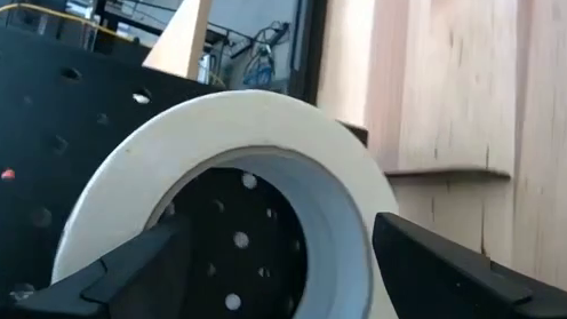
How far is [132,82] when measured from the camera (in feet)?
0.445

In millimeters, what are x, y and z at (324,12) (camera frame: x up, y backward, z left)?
(114, -290, -31)

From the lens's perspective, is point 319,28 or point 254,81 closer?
point 319,28

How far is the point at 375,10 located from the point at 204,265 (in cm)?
19.3

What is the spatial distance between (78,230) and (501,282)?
0.091 metres

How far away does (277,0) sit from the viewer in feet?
6.941

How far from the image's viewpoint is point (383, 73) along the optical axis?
0.226 m

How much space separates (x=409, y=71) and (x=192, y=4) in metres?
0.726

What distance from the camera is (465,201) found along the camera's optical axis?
0.168 m

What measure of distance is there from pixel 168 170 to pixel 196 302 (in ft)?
0.210

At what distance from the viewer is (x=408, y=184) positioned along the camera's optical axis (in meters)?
0.195

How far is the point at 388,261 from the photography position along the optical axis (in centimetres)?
10.3

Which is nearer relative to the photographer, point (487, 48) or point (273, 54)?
point (487, 48)

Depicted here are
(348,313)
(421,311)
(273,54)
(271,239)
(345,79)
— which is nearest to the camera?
(421,311)

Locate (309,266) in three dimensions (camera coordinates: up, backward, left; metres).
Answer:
(-0.044, -0.153, -0.010)

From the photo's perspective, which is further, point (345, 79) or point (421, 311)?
point (345, 79)

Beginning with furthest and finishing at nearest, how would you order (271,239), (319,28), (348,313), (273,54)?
(273,54) → (319,28) → (271,239) → (348,313)

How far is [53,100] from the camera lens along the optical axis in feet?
0.401

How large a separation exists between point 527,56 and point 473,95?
25 millimetres

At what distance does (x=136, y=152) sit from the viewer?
94 mm

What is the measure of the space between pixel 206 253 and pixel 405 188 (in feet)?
0.360

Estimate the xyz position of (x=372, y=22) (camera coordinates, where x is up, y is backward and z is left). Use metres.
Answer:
(0.088, -0.244, -0.056)

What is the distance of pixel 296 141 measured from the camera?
11.6cm
